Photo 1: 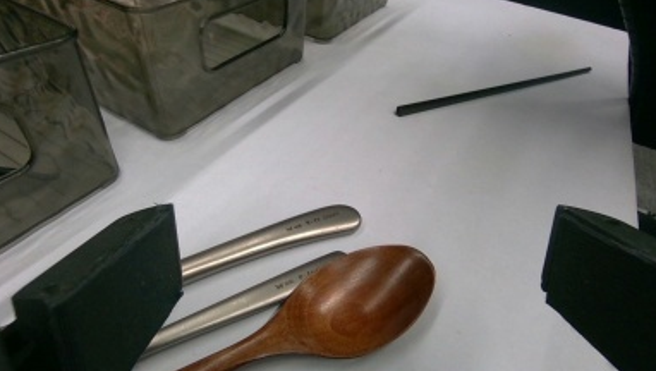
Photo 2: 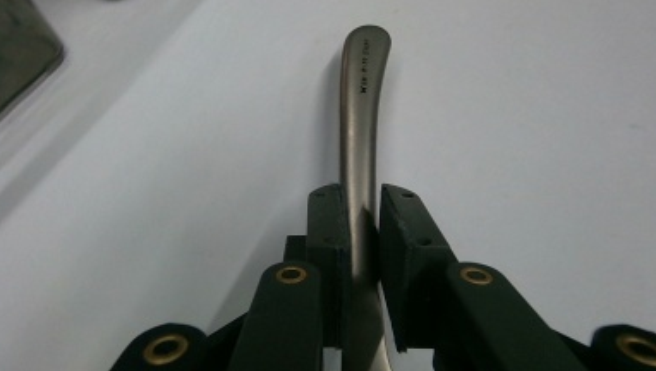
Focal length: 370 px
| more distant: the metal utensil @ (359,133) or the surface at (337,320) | metal utensil @ (359,133) |
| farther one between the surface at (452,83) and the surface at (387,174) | surface at (452,83) |
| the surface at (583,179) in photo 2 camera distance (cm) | 14.5 |
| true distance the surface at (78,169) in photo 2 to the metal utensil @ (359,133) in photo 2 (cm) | 10.2 |
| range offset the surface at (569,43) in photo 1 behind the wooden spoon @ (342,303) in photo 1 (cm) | 27.5 |
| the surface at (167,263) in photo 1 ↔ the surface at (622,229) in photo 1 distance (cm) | 9.1 |
